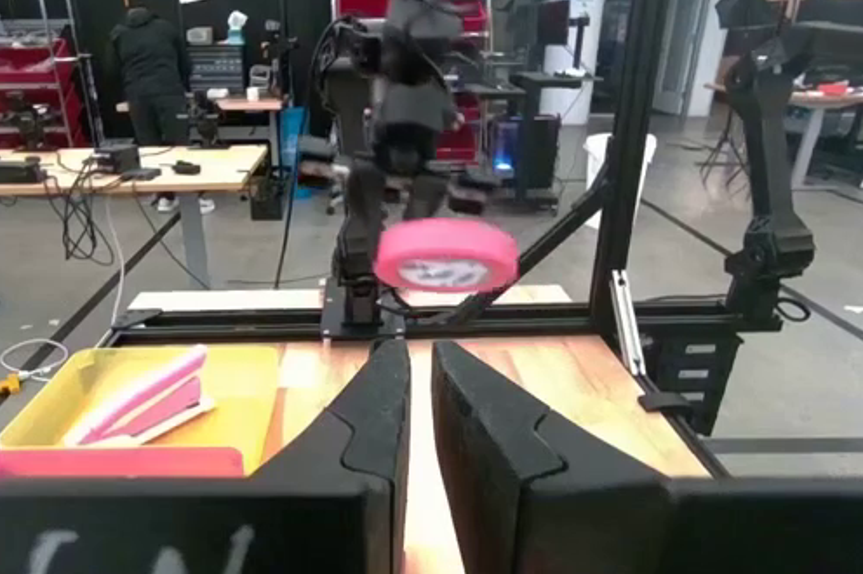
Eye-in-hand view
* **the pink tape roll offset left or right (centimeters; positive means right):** 4.3
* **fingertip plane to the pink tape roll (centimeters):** 31.1
